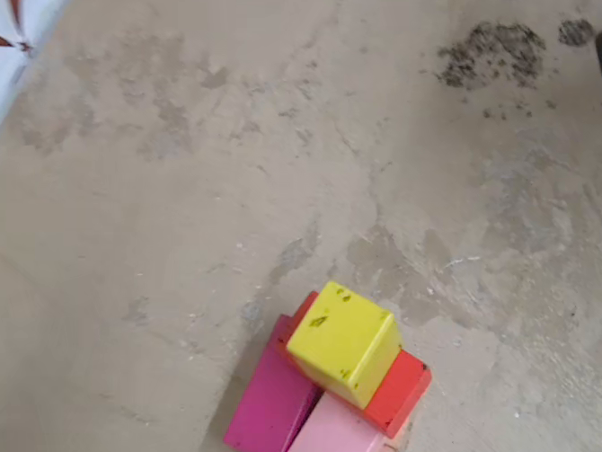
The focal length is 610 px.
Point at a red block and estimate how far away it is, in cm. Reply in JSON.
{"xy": [402, 388], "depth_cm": 23.3}
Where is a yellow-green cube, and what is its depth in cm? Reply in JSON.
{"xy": [341, 341], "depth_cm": 21.6}
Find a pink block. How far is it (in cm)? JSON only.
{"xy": [337, 444], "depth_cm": 24.6}
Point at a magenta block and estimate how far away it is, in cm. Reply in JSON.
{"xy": [268, 411], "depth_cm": 26.1}
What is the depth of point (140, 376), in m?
0.322
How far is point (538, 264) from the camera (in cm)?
28.2
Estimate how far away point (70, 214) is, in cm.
38.5
